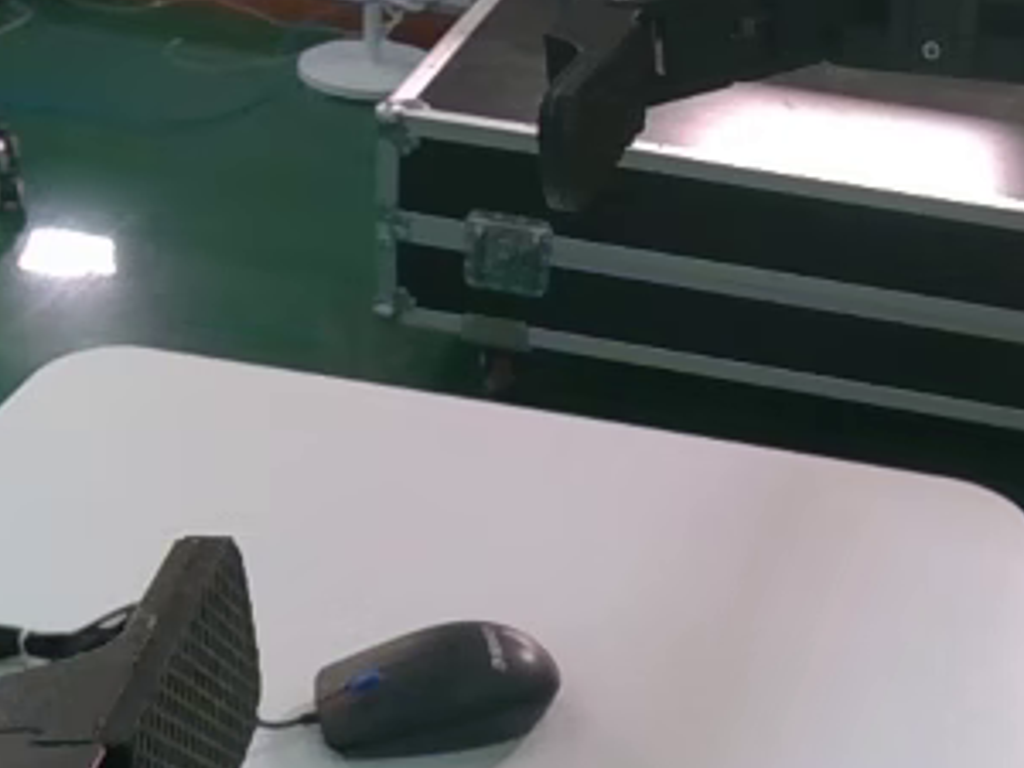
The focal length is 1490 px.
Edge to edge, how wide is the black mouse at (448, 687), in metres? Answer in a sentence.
To grasp the black mouse at (448, 687), the gripper must open about 0.053 metres.

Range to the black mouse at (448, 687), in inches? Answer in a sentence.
Looking through the camera, the black mouse at (448, 687) is about 25.9 inches away.

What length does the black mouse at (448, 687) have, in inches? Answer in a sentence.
Taking its longest dimension, the black mouse at (448, 687) measures about 4.3 inches.

